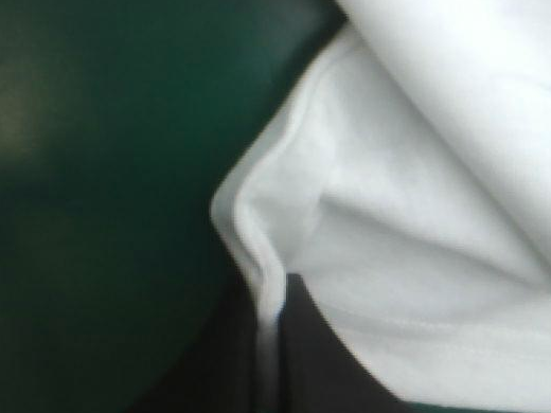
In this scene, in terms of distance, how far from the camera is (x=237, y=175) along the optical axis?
0.341 feet

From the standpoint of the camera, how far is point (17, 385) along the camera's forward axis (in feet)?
0.40

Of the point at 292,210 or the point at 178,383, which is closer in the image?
the point at 178,383

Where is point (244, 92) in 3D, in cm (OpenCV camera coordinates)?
(-0.6, -2.1, 9.7)

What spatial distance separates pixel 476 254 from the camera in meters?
0.12

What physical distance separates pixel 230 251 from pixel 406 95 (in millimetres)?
48

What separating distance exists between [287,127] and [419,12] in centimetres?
3.1

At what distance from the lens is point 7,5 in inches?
3.36

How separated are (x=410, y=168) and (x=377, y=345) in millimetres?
47

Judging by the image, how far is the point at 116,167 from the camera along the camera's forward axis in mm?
101

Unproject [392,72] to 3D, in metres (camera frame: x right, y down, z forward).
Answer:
(0.022, -0.025, 0.099)

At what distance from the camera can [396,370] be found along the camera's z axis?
0.440 ft

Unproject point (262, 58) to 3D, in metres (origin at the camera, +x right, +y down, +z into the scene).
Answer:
(-0.002, -0.027, 0.095)

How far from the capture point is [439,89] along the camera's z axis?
0.10m

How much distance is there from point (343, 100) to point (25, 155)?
0.201 ft

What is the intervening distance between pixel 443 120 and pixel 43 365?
0.331 feet

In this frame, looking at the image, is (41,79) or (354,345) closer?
(41,79)

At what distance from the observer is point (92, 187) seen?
102mm

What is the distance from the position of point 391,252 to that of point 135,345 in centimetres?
6.1

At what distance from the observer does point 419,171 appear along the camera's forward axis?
4.26 inches
